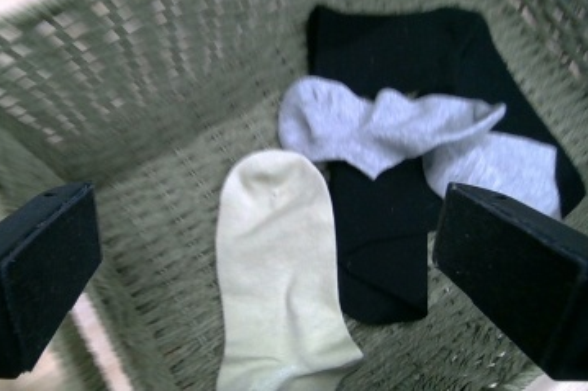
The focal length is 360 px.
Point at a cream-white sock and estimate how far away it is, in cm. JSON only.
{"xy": [292, 350], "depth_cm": 21.8}
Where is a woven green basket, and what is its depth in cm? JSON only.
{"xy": [113, 92], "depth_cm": 22.9}
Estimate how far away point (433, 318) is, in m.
0.24
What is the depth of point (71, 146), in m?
0.25
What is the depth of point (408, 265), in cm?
23.0
